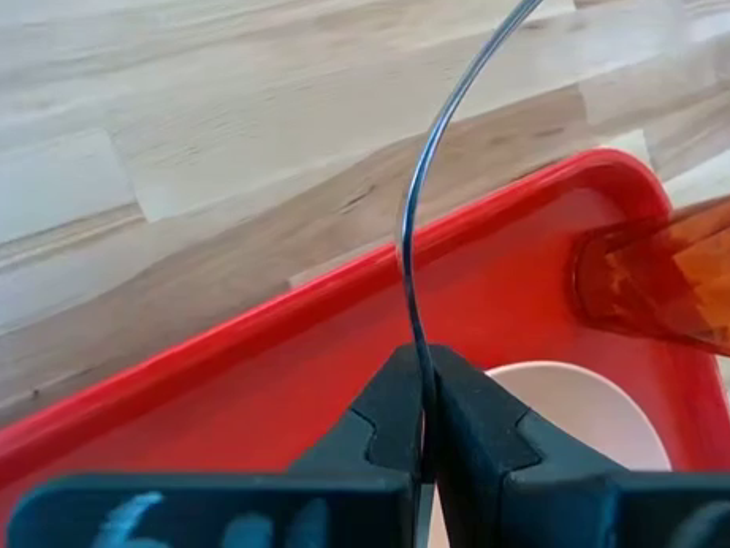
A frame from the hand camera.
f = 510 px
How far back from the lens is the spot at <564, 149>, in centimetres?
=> That's 32.6 centimetres.
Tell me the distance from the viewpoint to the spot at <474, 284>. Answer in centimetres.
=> The depth is 29.1 centimetres.
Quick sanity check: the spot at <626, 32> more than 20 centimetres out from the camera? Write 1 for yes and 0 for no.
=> 1
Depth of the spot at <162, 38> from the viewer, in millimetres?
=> Close to 225 millimetres.
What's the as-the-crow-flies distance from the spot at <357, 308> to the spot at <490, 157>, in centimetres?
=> I'd say 12.2 centimetres.
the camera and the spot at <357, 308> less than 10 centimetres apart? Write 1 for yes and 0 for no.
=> 0
